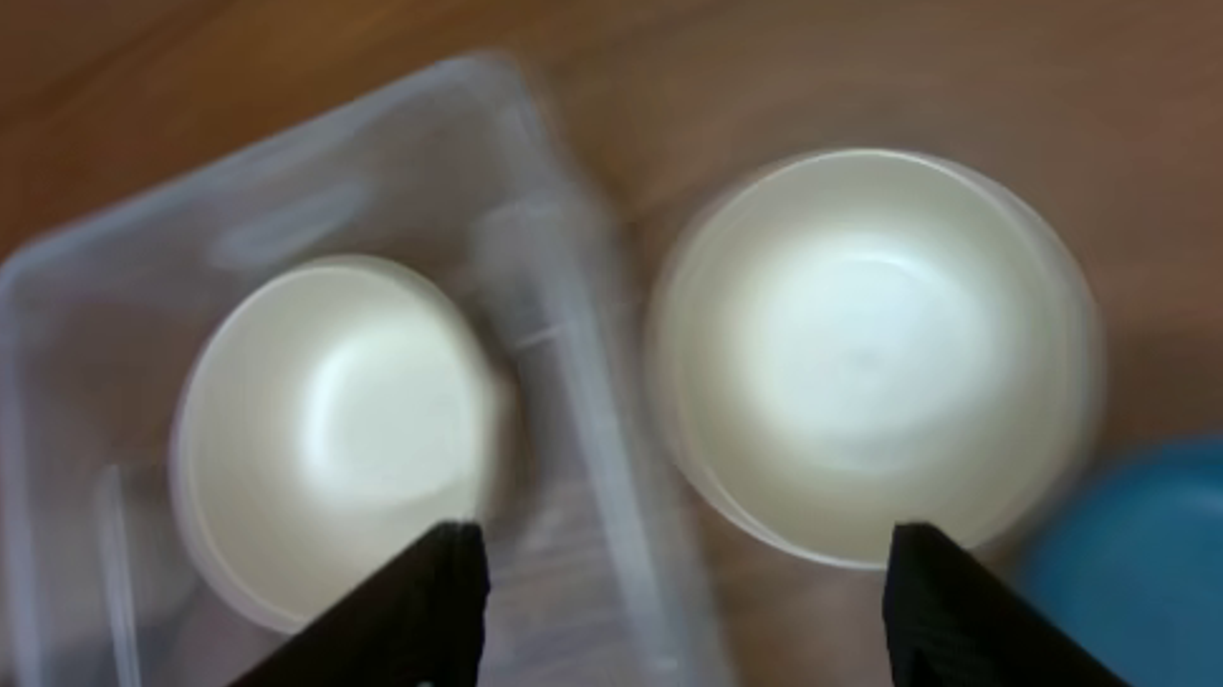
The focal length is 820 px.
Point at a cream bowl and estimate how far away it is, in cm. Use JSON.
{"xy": [342, 407], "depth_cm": 42.6}
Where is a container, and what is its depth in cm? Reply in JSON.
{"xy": [420, 180], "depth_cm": 40.3}
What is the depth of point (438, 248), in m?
0.46
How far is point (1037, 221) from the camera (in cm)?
37.9
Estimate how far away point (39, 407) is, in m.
0.36
